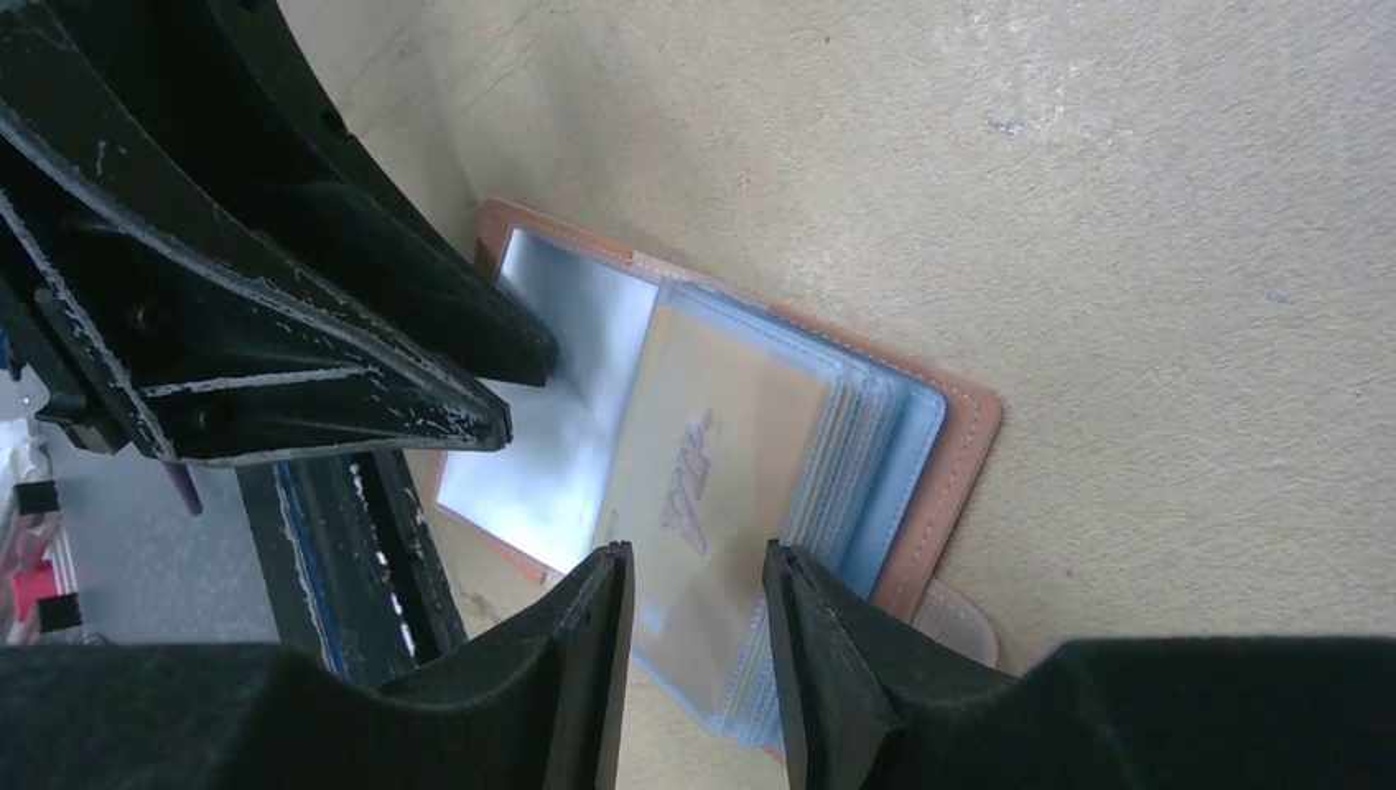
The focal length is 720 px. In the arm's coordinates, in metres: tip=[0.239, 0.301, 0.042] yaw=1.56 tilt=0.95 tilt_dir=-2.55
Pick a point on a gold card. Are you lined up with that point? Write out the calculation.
Gold card: pixel (725, 415)
Spot straight below the gripper: (745, 563)
Error right in the image ≈ -0.004 m
Error up in the image ≈ 0.033 m
Image right, in the arm's axes = (cos(yaw), sin(yaw)) = (cos(1.56), sin(1.56)) = (0.011, 1.000)
Image up, in the arm's axes = (-sin(yaw), cos(yaw)) = (-1.000, 0.011)
Move = error right × image right + error up × image up = -0.004 × (0.011, 1.000) + 0.033 × (-1.000, 0.011) = (-0.033, -0.004) m
Goal = tip + move = (0.239, 0.301) + (-0.033, -0.004) = (0.206, 0.297) m
Length of the move = √((-0.033)² + (-0.004)²) = 0.033 m
Lined up (within 0.02 m)? 0.033 ≥ 0.02, so no
